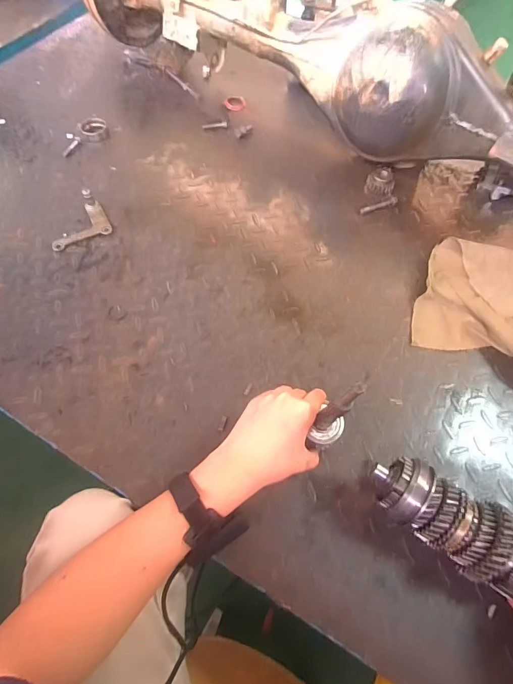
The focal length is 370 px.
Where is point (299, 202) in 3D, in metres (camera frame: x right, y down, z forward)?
(0.078, -0.253, 0.668)

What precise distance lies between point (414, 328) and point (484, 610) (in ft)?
1.11

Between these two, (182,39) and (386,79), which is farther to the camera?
(182,39)

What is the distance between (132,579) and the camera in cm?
31.3

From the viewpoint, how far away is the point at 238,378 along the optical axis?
49.8 cm

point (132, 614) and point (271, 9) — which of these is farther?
point (271, 9)

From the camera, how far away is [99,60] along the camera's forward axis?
885mm

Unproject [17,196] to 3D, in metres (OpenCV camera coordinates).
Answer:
(-0.429, -0.261, 0.660)

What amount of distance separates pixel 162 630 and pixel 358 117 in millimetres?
747

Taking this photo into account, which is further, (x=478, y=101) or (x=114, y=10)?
(x=114, y=10)

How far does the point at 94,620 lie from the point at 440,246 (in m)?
0.64

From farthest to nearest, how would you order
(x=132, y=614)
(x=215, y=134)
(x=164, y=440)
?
(x=215, y=134), (x=164, y=440), (x=132, y=614)

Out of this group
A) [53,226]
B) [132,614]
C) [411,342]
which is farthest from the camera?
[53,226]

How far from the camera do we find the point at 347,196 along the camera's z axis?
67.5 cm

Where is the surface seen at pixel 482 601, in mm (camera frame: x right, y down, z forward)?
(236, 271, 384)

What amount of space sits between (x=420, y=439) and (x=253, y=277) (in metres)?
0.33

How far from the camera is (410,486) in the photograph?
36.6 cm

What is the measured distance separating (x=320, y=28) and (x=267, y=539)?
0.77m

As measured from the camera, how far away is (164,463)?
0.44 meters

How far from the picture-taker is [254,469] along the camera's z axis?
14.12 inches

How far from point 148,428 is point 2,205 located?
0.50 meters

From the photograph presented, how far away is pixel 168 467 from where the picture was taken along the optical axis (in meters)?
0.44

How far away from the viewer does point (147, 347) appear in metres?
0.52
